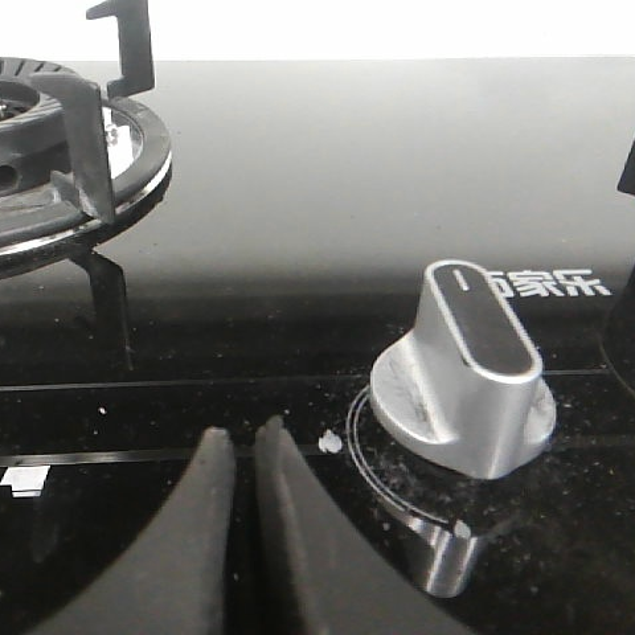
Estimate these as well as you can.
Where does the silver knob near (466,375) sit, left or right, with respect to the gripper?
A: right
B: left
A

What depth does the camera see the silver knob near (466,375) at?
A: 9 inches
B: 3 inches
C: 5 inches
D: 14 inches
C

